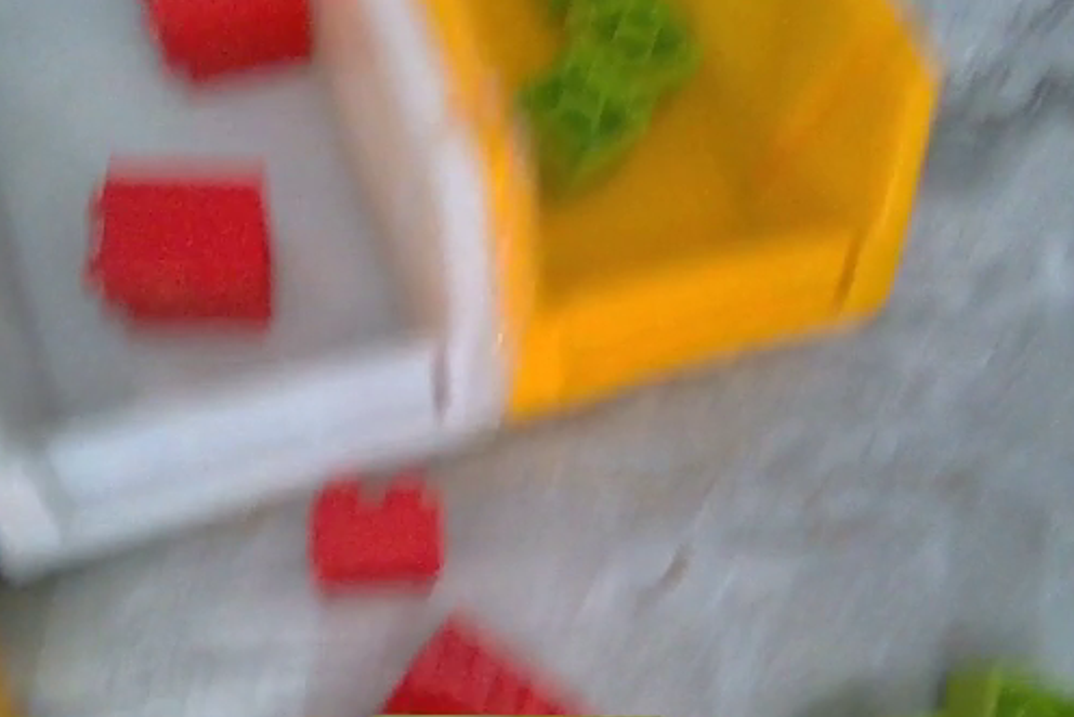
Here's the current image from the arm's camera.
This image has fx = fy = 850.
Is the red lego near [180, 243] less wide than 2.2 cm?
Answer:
Nope
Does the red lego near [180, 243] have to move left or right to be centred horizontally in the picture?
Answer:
Right
